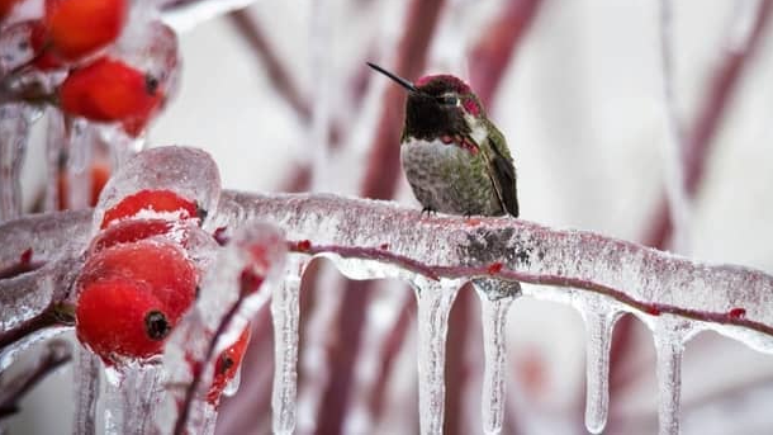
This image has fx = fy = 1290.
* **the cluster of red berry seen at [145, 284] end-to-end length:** 0.061 m
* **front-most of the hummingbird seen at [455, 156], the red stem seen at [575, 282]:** the red stem
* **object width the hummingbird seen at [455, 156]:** 0.042 m
